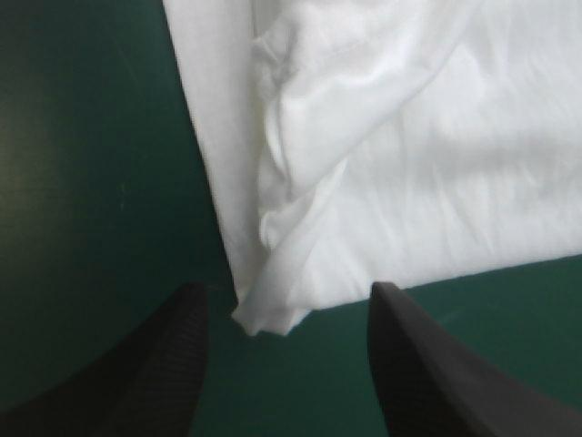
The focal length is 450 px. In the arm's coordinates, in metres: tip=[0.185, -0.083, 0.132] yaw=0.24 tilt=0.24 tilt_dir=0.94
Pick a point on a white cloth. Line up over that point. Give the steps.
White cloth: at (405, 152)
Where the gripper would land: (268, 258)
Offset right in the image ≈ 0.056 m
Offset up in the image ≈ 0.035 m
Image right, in the arm's axes = (cos(yaw), sin(yaw)) = (cos(0.24), sin(0.24)) = (0.971, 0.238)
Image up, in the arm's axes = (-sin(yaw), cos(yaw)) = (-0.238, 0.971)
Move = offset right · image right + offset up · image up = 0.056 · (0.971, 0.238) + 0.035 · (-0.238, 0.971) = (0.046, 0.047) m
Goal = tip + move = (0.185, -0.083) + (0.046, 0.047) = (0.231, -0.036) m
Distance to move = √(0.046² + 0.047²) = 0.066 m
Lined up before the move (within 0.02 m)? 0.066 ≥ 0.02, so no
